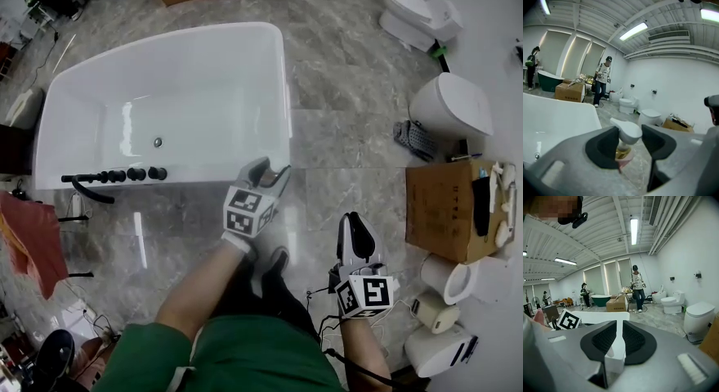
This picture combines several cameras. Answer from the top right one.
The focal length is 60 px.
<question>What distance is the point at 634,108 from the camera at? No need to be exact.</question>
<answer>211 cm</answer>
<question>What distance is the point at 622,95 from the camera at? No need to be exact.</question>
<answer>286 cm</answer>
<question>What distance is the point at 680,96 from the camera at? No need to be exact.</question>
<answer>118 cm</answer>
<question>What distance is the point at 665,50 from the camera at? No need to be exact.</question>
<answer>122 cm</answer>
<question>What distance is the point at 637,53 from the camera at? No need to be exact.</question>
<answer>218 cm</answer>
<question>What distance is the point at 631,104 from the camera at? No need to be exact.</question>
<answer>201 cm</answer>
